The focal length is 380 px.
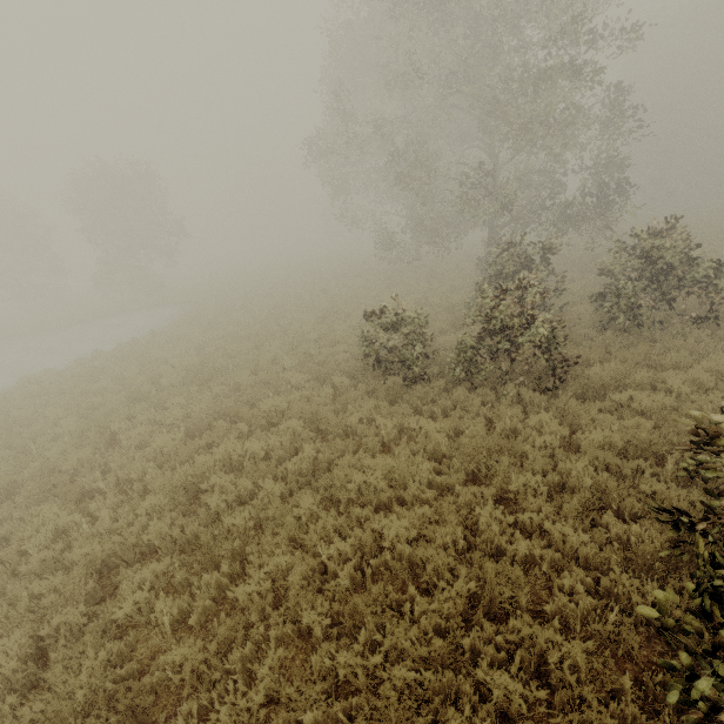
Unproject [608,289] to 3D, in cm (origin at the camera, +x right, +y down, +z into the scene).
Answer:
(719, -212, 1093)

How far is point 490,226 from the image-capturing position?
2055 cm

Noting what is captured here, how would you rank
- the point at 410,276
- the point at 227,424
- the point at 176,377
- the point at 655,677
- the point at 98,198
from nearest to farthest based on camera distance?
the point at 655,677, the point at 227,424, the point at 176,377, the point at 410,276, the point at 98,198

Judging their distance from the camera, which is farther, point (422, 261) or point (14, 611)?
point (422, 261)

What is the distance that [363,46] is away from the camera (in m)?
22.4

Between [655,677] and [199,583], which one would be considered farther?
[199,583]

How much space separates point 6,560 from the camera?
6396 millimetres

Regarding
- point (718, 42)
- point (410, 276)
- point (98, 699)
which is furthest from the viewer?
point (718, 42)

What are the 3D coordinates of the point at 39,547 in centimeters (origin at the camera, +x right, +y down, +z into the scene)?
(-512, 293, 602)

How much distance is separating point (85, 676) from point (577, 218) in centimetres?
2109

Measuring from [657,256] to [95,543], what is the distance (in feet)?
47.1

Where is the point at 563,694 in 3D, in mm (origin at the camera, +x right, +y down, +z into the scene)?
(1955, 3217, 3683)

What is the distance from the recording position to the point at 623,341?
1004cm

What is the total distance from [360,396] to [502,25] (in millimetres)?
13378

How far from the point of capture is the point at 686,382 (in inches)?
312

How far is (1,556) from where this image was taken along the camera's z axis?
6.61m

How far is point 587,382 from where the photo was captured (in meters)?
8.19

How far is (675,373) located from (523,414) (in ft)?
12.2

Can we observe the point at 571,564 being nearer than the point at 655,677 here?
No

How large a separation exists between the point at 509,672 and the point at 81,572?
6.00 metres
